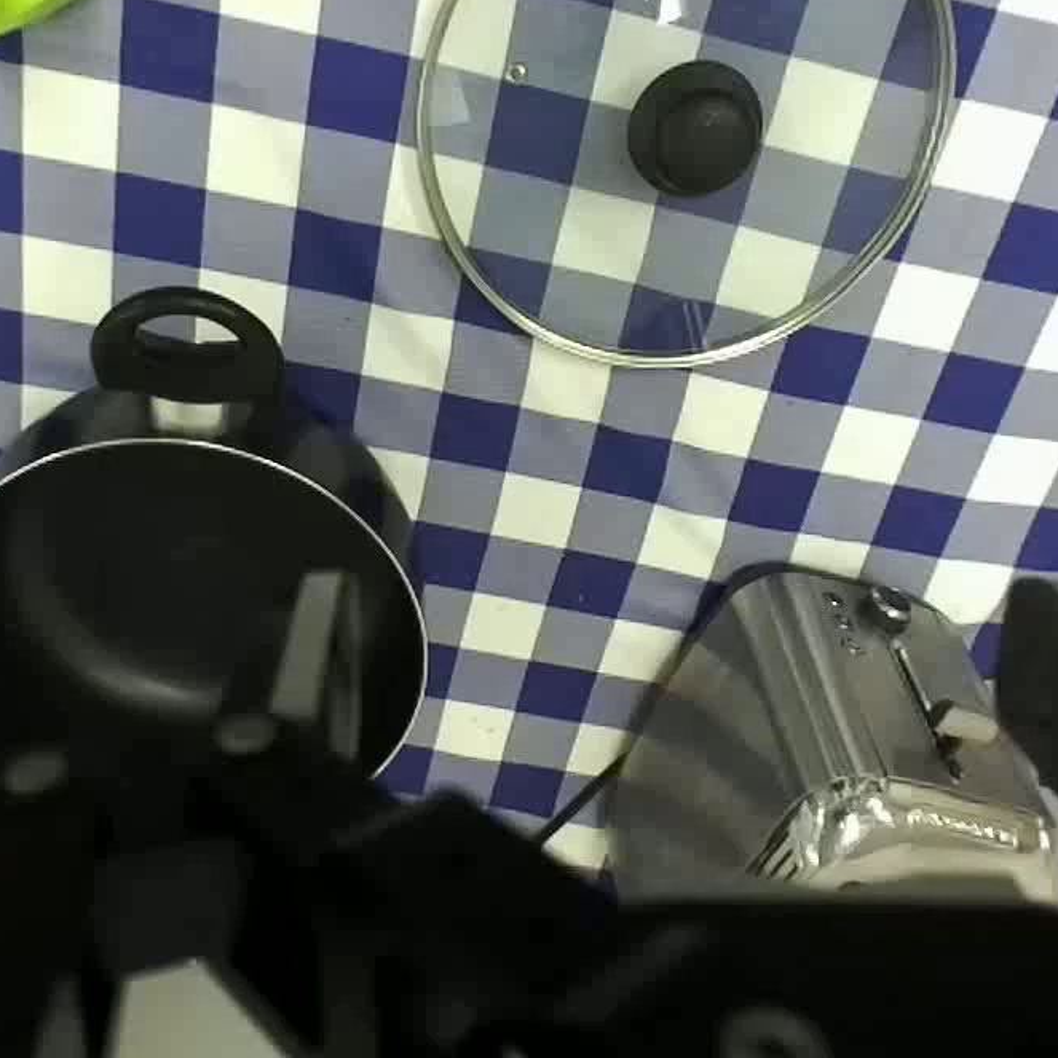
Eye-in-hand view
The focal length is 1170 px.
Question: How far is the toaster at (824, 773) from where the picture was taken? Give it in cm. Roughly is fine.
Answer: About 56 cm.

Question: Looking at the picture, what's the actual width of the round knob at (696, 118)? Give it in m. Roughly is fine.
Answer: About 0.06 m, judging by the image.

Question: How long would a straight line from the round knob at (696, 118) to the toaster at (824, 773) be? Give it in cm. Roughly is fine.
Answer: Somewhere around 31 cm.

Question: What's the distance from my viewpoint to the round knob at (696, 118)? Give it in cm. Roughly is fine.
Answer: It's roughly 52 cm from the lens.

